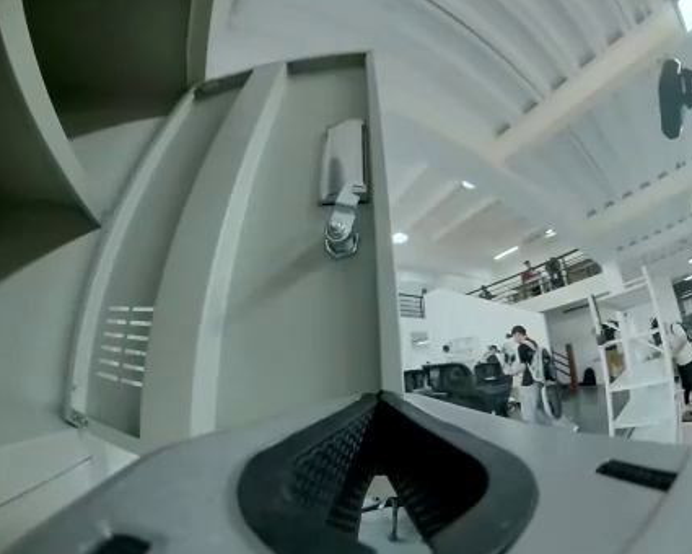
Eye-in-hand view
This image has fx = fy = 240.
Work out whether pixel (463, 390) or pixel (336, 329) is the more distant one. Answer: pixel (463, 390)
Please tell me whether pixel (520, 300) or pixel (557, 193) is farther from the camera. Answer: pixel (520, 300)
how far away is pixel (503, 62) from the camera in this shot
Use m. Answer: 0.93 m
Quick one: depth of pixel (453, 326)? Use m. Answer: 6.10 m
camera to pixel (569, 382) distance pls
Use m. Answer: 4.50 m
